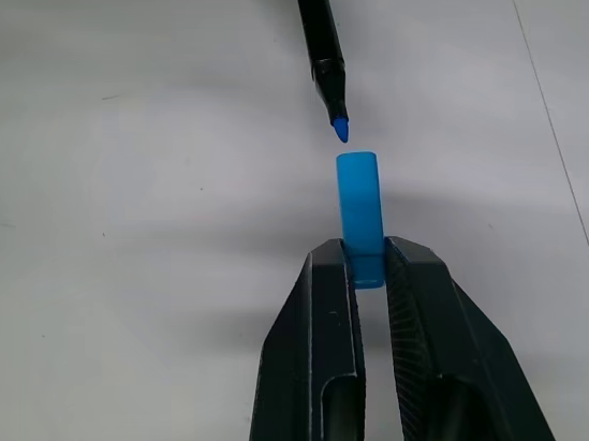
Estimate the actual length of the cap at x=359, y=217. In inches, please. 1.3 in.
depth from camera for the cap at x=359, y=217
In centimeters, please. 9.9 cm.
